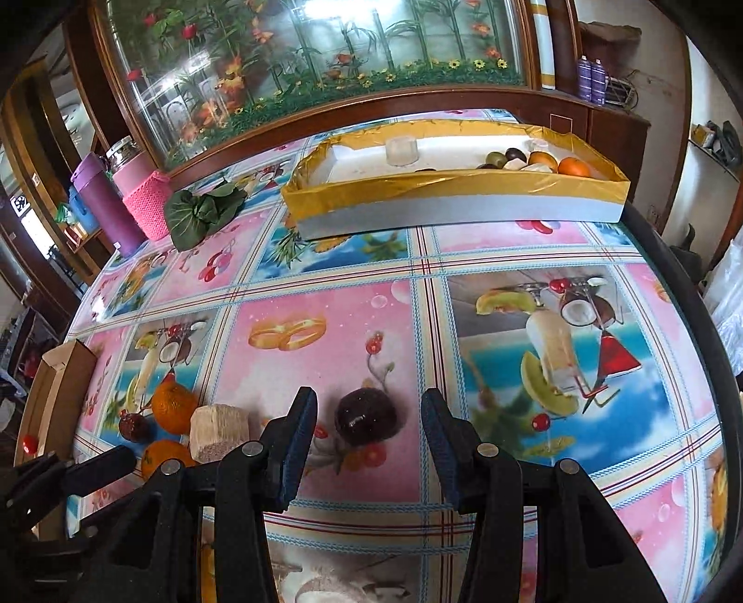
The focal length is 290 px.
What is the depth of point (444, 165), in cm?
27.2
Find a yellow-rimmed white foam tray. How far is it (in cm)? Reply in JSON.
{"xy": [344, 189], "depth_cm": 18.1}
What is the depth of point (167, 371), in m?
0.179
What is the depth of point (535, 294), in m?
0.149
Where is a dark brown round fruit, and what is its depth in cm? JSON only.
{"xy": [365, 413], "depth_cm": 11.2}
